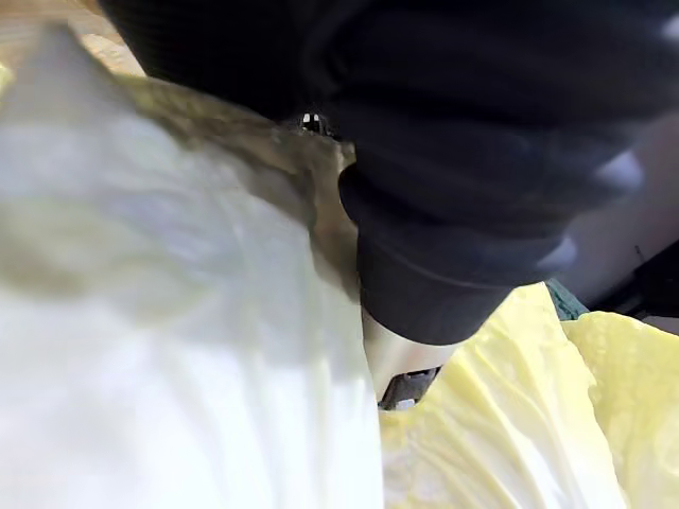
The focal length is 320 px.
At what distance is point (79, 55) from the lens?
80 mm

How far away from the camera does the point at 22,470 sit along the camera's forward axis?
4.2 centimetres

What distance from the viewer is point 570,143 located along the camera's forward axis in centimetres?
4.2

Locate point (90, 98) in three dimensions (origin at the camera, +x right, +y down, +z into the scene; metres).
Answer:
(-0.060, -0.039, 0.075)

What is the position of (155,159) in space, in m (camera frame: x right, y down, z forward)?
(-0.045, -0.024, 0.074)

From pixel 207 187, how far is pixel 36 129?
0.035 meters

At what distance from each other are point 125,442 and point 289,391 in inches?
1.02

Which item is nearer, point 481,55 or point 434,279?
point 481,55

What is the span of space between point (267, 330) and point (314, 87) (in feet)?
0.160

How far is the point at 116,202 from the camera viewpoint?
67 millimetres

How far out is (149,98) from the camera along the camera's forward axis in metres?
0.080

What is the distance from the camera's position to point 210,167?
3.04 inches

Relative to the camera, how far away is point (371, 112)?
0.050 m

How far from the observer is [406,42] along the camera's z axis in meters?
0.043

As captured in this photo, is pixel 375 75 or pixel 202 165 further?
pixel 202 165

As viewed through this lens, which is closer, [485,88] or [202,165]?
[485,88]

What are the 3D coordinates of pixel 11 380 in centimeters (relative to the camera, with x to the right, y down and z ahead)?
(-5.0, 1.7, 4.7)

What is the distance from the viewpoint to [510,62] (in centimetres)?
3.8

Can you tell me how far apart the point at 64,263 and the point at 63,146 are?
0.094ft

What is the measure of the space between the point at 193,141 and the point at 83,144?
2.2cm

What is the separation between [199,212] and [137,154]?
0.78 inches
